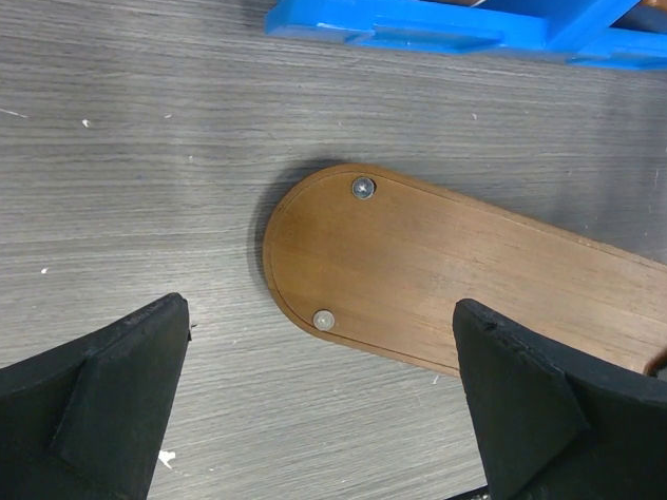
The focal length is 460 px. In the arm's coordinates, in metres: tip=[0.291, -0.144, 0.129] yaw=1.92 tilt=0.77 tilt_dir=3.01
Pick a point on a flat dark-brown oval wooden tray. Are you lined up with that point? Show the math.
Flat dark-brown oval wooden tray: at (470, 274)
Going straight down, the gripper lands at: (236, 242)
Offset right in the image ≈ 0.117 m
Offset up in the image ≈ -0.017 m
Image right, in the arm's axes = (cos(yaw), sin(yaw)) = (cos(1.92), sin(1.92)) = (-0.342, 0.940)
Image up, in the arm's axes = (-sin(yaw), cos(yaw)) = (-0.940, -0.342)
Move = offset right × image right + offset up × image up = 0.117 × (-0.342, 0.940) + (-0.017) × (-0.940, -0.342) = (-0.024, 0.116) m
Goal = tip + move = (0.291, -0.144) + (-0.024, 0.116) = (0.267, -0.028) m
Distance to move = √((-0.024)² + 0.116²) = 0.118 m
Lined up (within 0.02 m)? 0.118 ≥ 0.02, so no
